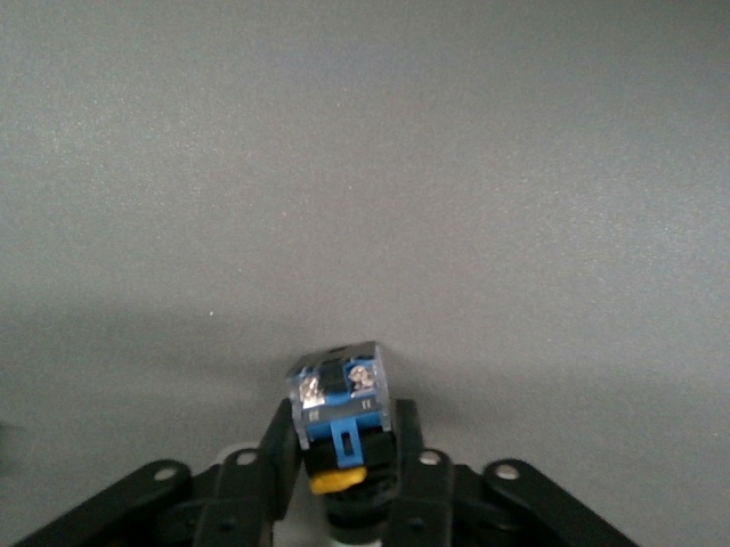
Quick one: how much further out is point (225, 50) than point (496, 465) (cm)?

Depth difference is 5.7cm.

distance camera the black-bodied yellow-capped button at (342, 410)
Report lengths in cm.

13.9cm, roughly.

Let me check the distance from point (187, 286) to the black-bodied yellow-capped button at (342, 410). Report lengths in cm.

7.9cm

